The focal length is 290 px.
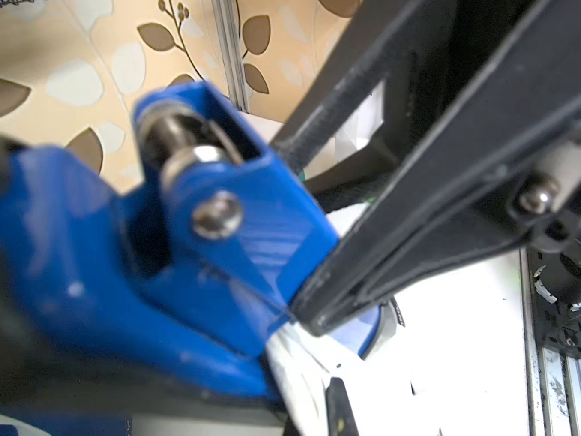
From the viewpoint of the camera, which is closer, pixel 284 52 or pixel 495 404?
pixel 495 404

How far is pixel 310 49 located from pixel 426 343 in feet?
2.07

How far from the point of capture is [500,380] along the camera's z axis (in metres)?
0.33

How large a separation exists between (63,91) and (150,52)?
17.7cm

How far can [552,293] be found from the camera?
1.239 feet

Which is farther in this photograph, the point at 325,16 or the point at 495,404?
the point at 325,16

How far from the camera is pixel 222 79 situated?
2.578 feet

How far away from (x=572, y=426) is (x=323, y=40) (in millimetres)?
753

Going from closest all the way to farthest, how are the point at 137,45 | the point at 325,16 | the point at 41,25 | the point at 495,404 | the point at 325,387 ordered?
the point at 325,387 < the point at 495,404 < the point at 41,25 < the point at 137,45 < the point at 325,16

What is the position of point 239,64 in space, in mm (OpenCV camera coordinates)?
(-128, -374, 789)

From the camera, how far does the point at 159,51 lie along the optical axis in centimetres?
60.6

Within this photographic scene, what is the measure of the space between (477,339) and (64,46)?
2.350ft

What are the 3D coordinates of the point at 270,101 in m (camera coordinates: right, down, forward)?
(-0.050, -0.302, 0.827)

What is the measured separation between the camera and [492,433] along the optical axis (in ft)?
0.98

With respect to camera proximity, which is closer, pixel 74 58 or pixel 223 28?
pixel 74 58

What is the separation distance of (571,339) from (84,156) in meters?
0.80

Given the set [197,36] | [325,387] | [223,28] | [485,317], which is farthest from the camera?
[223,28]

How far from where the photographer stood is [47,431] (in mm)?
236

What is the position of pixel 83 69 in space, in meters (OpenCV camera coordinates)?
(-0.319, -0.216, 0.499)

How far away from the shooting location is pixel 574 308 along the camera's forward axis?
366mm

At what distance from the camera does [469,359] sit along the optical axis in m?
0.35

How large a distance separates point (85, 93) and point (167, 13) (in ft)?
0.74

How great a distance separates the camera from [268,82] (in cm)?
79.3
